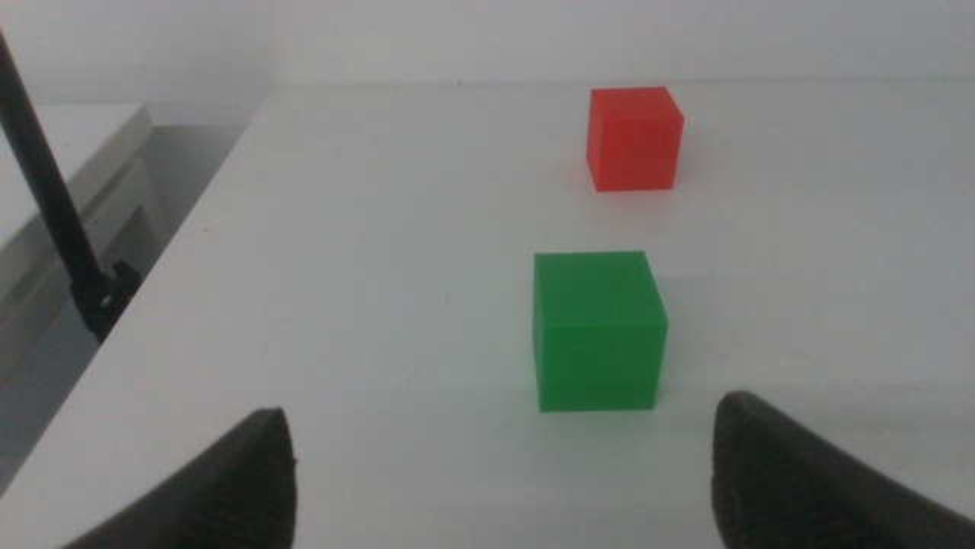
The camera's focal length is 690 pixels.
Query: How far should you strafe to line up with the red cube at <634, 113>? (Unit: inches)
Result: right: 3.4
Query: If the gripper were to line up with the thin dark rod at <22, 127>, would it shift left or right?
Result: left
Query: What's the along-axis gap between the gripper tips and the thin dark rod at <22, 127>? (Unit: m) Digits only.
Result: 0.285
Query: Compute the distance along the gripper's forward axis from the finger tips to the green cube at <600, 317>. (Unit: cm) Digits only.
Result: 14.1
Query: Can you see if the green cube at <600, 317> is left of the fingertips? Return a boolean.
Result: false
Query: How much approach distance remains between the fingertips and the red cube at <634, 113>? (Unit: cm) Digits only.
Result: 33.1
